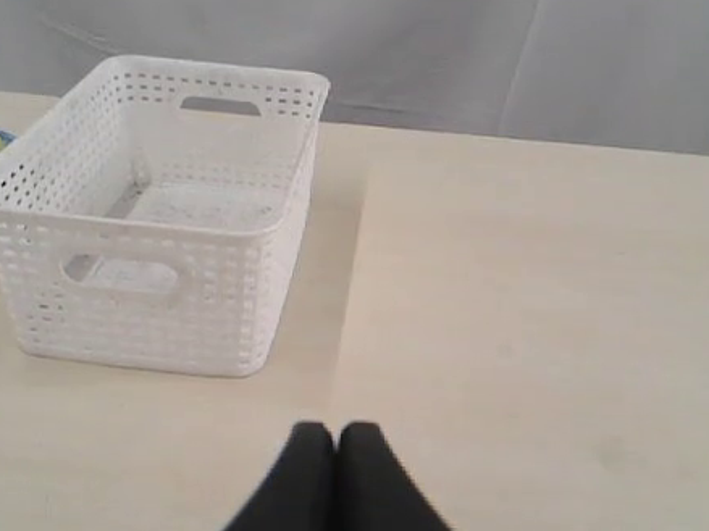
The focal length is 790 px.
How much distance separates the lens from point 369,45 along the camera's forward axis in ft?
3.265

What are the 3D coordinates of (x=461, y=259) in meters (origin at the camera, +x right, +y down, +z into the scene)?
(0.068, -0.004, 0.514)

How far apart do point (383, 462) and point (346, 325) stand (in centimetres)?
34.5

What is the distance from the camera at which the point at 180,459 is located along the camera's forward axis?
1.160 feet

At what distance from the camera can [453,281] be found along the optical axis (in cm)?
49.2

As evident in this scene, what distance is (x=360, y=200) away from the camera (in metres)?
0.571

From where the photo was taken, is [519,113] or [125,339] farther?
[519,113]

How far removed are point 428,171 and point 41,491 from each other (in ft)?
1.257

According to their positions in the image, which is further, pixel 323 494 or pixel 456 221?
pixel 456 221

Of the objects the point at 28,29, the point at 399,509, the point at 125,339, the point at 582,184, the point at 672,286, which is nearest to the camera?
the point at 399,509

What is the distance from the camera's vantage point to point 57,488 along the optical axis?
33.5cm

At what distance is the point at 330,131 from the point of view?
2.200 ft

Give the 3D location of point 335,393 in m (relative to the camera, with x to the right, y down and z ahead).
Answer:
(-0.010, 0.064, 0.398)

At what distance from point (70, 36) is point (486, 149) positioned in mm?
574

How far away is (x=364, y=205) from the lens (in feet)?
1.853

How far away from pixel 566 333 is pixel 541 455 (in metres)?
0.102

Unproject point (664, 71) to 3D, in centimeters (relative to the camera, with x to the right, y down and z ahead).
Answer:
(36.8, -23.1, 98.2)

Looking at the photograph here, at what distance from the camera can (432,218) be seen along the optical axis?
556 millimetres

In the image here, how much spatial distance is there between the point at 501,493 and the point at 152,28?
0.785m

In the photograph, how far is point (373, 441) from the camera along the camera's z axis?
10.7 centimetres

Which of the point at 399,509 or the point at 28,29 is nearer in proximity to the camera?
the point at 399,509

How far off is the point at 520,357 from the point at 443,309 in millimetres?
56

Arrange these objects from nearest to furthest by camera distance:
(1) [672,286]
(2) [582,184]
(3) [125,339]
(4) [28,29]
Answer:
(3) [125,339], (1) [672,286], (2) [582,184], (4) [28,29]
